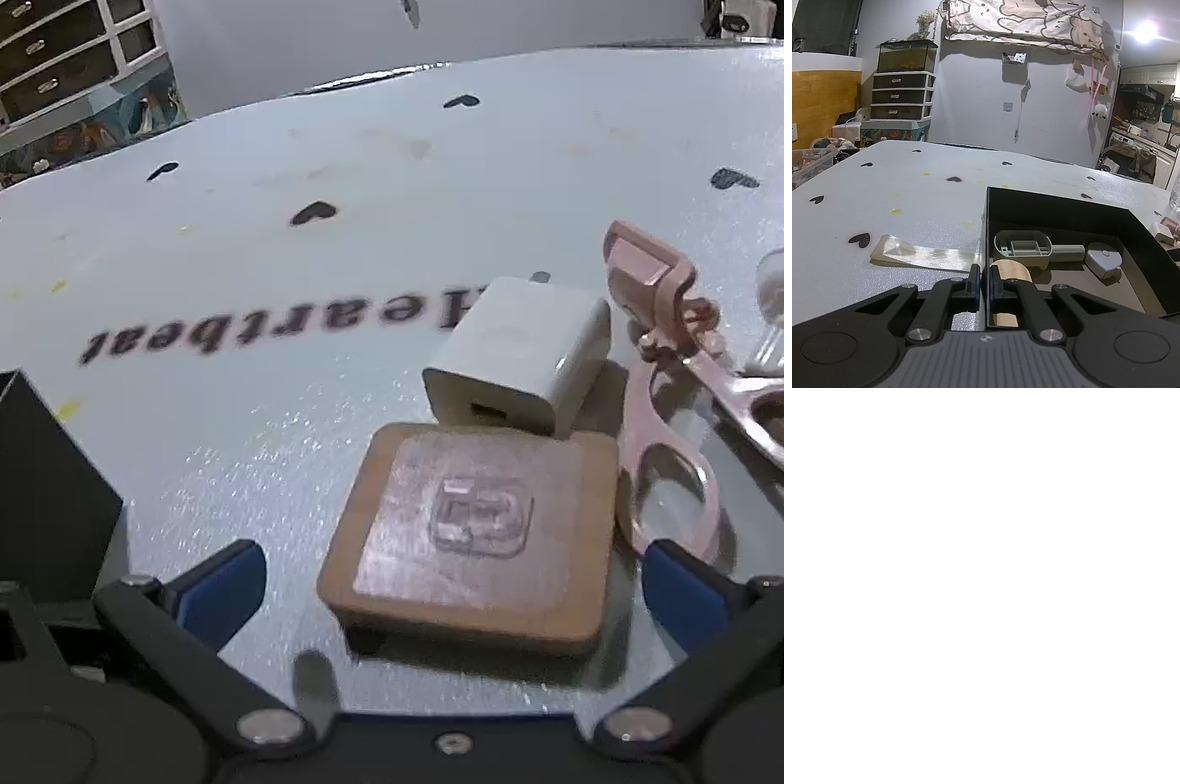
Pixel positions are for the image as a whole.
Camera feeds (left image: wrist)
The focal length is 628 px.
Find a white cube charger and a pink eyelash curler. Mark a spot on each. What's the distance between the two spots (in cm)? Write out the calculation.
White cube charger: at (521, 355), depth ~ 18.7 cm
Pink eyelash curler: at (639, 413), depth ~ 18.5 cm
Offset across the image ~ 4.0 cm
Depth offset = 18.7 - 18.5 = 0.2 cm
Straight-line distance = sqrt(offset across the image**2 + depth offset**2) = sqrt(4.0**2 + 0.2**2) = 4.0 cm
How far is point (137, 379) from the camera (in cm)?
26.1
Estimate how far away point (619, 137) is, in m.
0.351
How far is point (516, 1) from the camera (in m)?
1.027
